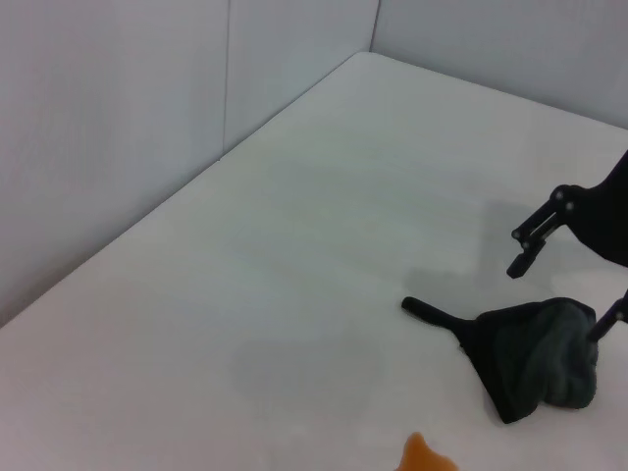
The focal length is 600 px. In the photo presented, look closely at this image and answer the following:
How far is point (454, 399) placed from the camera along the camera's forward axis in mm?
426

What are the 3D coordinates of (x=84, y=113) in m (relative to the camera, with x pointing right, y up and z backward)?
(-0.157, 0.089, -0.426)

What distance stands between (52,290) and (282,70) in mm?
360

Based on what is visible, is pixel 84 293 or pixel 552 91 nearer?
pixel 84 293

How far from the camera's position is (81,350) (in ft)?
1.374

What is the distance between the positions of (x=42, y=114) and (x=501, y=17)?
63.0 centimetres

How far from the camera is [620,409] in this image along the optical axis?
17.27 inches

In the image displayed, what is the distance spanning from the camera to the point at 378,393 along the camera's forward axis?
0.422 metres

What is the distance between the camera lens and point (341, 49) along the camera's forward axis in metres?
0.821

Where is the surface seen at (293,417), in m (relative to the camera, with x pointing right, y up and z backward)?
(-0.009, -0.119, -0.398)

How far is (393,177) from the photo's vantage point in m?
0.640

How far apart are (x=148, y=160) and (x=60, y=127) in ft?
0.371

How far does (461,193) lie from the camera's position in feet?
2.071

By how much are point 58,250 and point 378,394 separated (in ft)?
0.868

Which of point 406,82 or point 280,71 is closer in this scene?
point 280,71

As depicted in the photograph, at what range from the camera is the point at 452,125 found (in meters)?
0.749

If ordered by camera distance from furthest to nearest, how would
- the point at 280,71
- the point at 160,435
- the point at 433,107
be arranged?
the point at 433,107 > the point at 280,71 > the point at 160,435

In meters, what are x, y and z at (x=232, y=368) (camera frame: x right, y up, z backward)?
(-0.053, -0.092, -0.423)

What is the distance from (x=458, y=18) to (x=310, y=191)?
40.0 centimetres

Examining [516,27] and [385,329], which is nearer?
[385,329]

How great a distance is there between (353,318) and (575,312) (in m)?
0.168

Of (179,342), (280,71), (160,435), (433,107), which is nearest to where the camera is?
(160,435)

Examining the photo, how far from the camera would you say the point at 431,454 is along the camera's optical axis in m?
0.390
